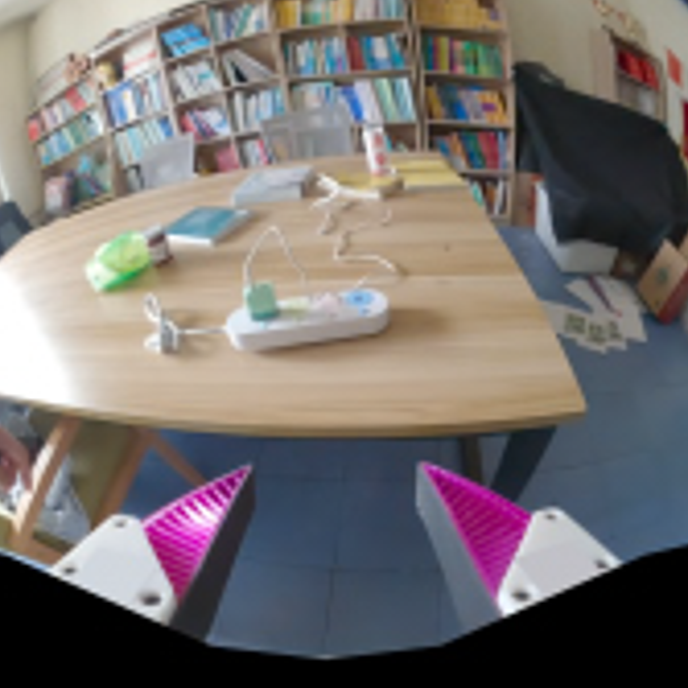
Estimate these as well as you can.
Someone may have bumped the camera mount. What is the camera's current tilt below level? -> 43°.
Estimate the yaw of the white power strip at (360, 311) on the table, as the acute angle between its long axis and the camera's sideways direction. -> 8°.
